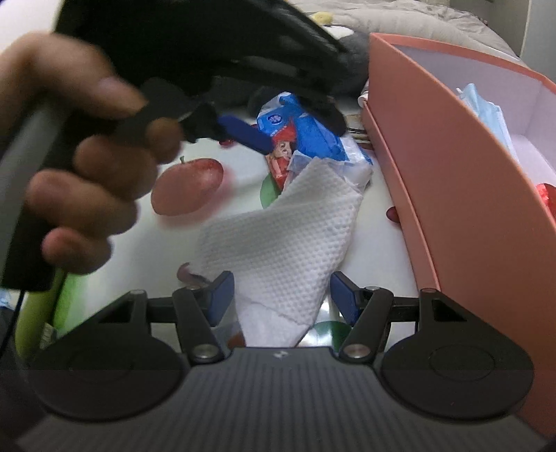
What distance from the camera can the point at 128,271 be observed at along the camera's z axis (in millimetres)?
198

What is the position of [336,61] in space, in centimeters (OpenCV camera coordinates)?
(2.6, -7.3, 10.5)

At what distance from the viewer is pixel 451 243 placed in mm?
123

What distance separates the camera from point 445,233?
12.9 centimetres

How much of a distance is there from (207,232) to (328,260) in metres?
0.104

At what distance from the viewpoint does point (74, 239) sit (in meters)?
0.071

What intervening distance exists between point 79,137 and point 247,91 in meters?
0.265

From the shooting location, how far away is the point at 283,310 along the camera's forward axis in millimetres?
162

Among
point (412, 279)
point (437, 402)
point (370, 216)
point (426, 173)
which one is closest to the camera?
point (437, 402)

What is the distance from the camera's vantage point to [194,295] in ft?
0.301

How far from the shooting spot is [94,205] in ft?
0.249

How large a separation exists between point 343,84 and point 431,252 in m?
0.258

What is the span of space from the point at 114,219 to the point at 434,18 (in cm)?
77.6

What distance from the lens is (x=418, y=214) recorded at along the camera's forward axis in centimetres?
16.6

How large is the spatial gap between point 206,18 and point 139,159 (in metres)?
0.065

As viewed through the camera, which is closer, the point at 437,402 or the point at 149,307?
the point at 437,402

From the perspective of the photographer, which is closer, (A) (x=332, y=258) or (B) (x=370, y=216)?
(A) (x=332, y=258)

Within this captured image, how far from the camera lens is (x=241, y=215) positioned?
201 millimetres

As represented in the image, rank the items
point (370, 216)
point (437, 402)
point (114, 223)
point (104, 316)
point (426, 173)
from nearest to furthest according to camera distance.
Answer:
1. point (437, 402)
2. point (104, 316)
3. point (114, 223)
4. point (426, 173)
5. point (370, 216)

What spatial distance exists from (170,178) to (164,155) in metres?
0.183

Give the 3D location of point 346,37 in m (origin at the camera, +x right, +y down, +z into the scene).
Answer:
(0.083, -0.234, 0.272)

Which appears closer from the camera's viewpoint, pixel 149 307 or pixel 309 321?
pixel 149 307

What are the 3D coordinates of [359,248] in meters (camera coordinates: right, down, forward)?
(0.060, 0.025, 0.194)
